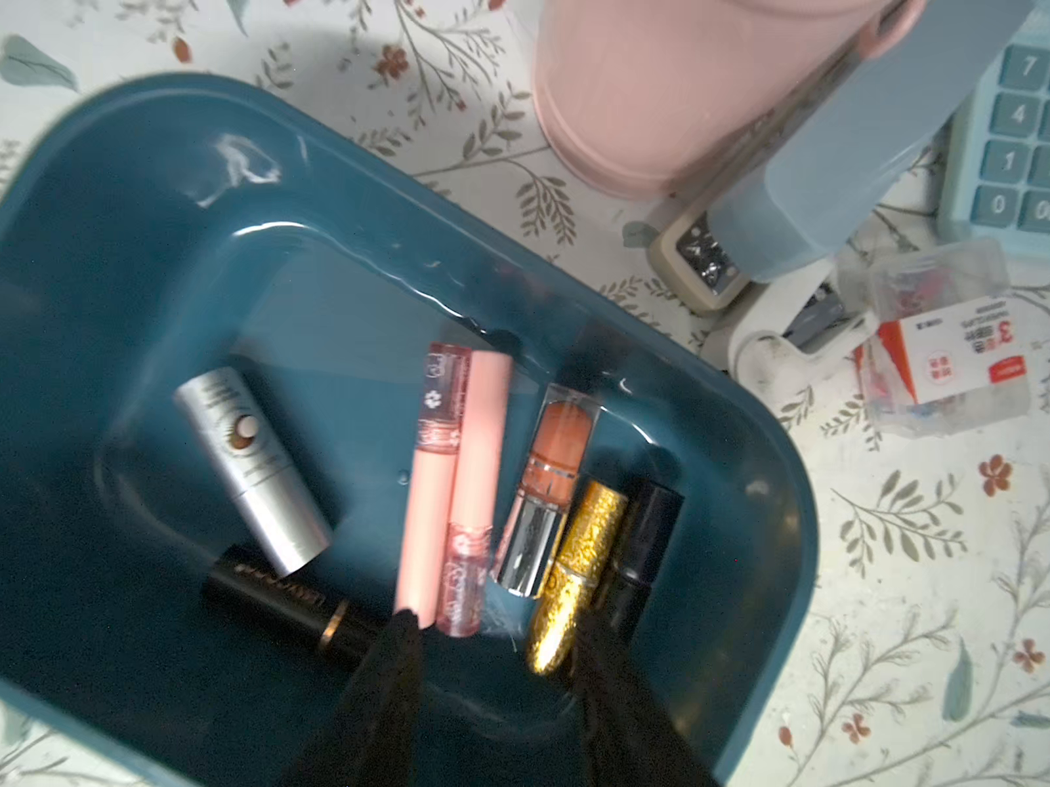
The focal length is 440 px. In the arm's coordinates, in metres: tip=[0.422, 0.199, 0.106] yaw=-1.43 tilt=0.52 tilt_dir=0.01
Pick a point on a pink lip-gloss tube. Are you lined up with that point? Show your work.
Pink lip-gloss tube: at (464, 578)
Spot straight below the gripper: (494, 536)
Error right in the picture ≈ -0.011 m
Error up in the picture ≈ -0.015 m
Picture right, in the arm's axes = (cos(yaw), sin(yaw)) = (cos(-1.43), sin(-1.43)) = (0.140, -0.990)
Picture up, in the arm's axes = (-sin(yaw), cos(yaw)) = (0.990, 0.140)
Move = error right × picture right + error up × picture up = -0.011 × (0.140, -0.990) + (-0.015) × (0.990, 0.140) = (-0.016, 0.009) m
Goal = tip + move = (0.422, 0.199) + (-0.016, 0.009) = (0.406, 0.208) m
Distance to move = √((-0.016)² + 0.009²) = 0.018 m
Lined up (within 0.02 m)? 0.018 < 0.02, so yes
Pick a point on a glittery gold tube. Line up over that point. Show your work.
Glittery gold tube: at (569, 588)
Spot straight below the gripper: (494, 536)
Error right in the picture ≈ 0.030 m
Error up in the picture ≈ -0.018 m
Picture right, in the arm's axes = (cos(yaw), sin(yaw)) = (cos(-1.43), sin(-1.43)) = (0.140, -0.990)
Picture up, in the arm's axes = (-sin(yaw), cos(yaw)) = (0.990, 0.140)
Move = error right × picture right + error up × picture up = 0.030 × (0.140, -0.990) + (-0.018) × (0.990, 0.140) = (-0.014, -0.032) m
Goal = tip + move = (0.422, 0.199) + (-0.014, -0.032) = (0.408, 0.167) m
Distance to move = √((-0.014)² + (-0.032)²) = 0.035 m
Lined up before moving (within 0.02 m)? 0.035 ≥ 0.02, so no
